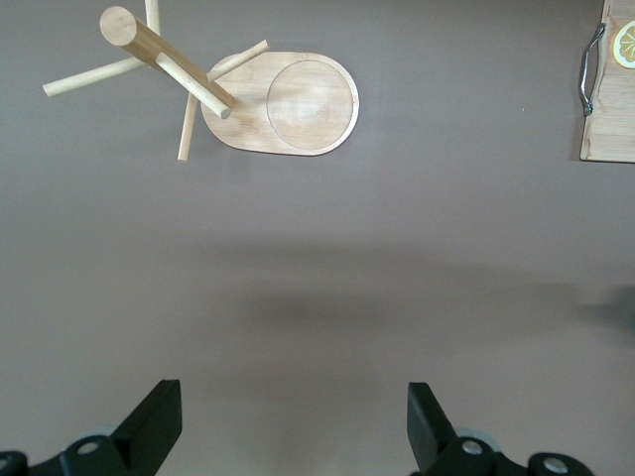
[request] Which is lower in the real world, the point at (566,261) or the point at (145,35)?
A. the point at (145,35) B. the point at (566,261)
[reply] B. the point at (566,261)
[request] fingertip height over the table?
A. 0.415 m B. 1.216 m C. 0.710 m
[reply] A. 0.415 m
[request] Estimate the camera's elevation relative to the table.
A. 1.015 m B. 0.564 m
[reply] B. 0.564 m
